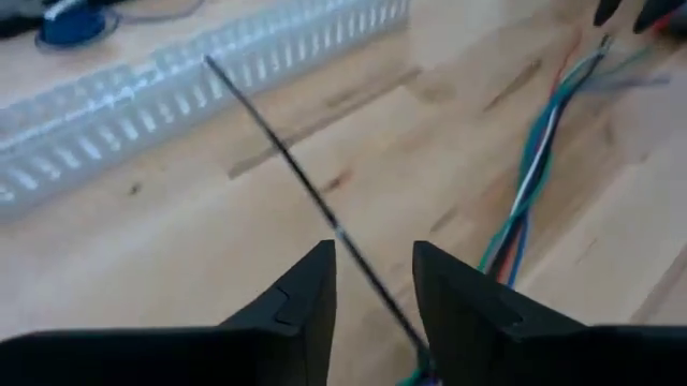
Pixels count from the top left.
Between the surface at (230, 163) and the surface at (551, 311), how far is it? About 23.8 cm
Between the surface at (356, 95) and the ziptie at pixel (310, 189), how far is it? About 10.9 cm
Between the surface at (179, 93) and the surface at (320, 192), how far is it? About 13.6 cm
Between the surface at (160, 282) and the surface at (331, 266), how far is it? About 16.2 cm
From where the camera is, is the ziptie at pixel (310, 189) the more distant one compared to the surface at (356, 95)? No
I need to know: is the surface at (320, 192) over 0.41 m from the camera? No
